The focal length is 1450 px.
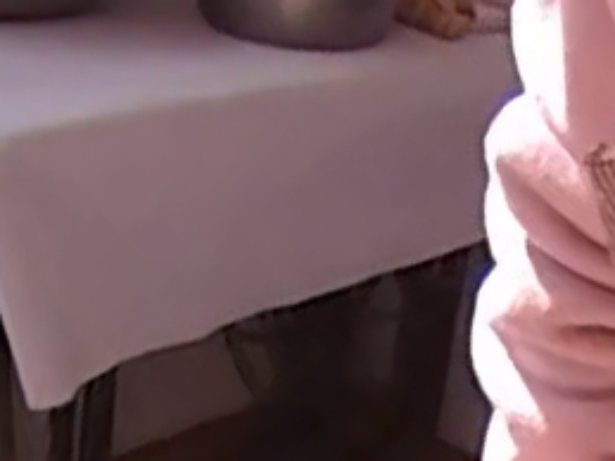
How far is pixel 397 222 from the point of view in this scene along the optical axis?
1197 mm

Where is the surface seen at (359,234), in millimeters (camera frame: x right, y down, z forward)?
(42, 3, 1171)

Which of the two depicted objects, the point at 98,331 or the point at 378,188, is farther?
the point at 378,188

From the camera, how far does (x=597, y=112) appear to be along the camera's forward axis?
0.340 metres

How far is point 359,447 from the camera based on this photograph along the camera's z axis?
1.794 meters

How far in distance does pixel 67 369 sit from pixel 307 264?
223mm

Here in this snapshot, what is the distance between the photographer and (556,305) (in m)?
0.403

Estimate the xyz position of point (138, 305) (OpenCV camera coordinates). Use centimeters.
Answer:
(-11.8, 5.3, 102.8)

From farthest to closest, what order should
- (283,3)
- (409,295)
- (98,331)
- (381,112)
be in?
(409,295) → (283,3) → (381,112) → (98,331)

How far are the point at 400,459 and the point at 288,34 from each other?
2.269 ft

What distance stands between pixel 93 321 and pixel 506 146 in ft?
2.088

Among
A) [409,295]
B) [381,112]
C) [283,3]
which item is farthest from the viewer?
[409,295]

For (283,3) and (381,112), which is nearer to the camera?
(381,112)

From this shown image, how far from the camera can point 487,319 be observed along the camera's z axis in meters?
0.445

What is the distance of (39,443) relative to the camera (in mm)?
1558

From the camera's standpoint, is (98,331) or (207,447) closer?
(98,331)

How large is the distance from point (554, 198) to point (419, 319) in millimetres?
1375

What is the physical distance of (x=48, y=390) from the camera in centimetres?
99.6

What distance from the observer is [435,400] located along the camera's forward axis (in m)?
1.792

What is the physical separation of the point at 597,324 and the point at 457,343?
4.596 ft

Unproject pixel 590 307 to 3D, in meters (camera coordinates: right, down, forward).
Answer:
(0.079, 0.021, 0.399)

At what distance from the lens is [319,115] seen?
1110mm

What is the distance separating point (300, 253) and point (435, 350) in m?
0.684
